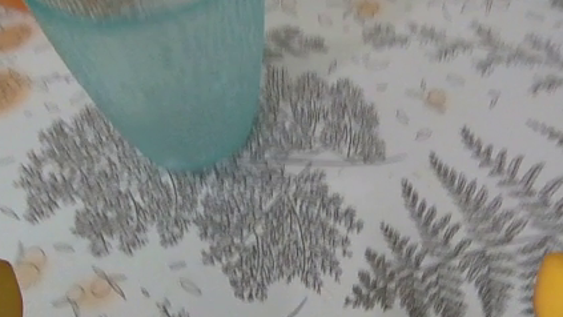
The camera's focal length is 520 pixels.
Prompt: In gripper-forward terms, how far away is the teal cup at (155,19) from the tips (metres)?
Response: 0.060 m

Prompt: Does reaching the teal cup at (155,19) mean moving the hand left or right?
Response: left

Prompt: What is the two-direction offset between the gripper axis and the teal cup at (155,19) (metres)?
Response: 0.031 m to the left and 0.030 m up

